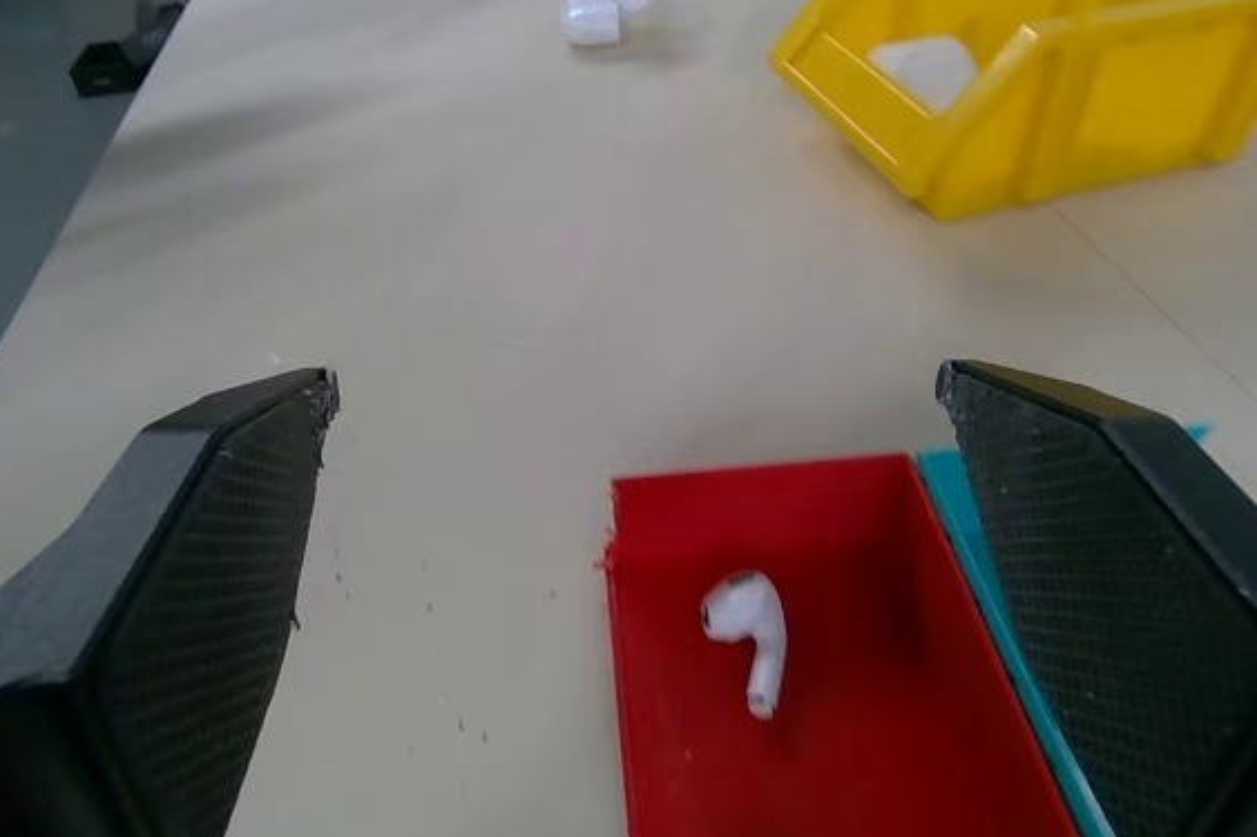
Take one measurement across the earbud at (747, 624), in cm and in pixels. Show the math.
Actual size ≈ 2.4 cm
Edge pixels: (724, 582), (780, 681)
Size in pixels = √((780 − 724)² + (681 − 582)²) = 114 px
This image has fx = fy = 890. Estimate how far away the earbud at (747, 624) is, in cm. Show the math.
Depth = focal length × actual size ÷ size in pixels = 890 × 2.4 ÷ 114 = 18.7 cm
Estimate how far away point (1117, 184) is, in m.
0.353
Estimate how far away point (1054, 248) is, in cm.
32.7
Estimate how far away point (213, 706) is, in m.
0.069
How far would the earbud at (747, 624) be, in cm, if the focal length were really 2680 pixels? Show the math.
Depth = focal length × actual size ÷ size in pixels = 2680 × 2.4 ÷ 114 = 56.4 cm
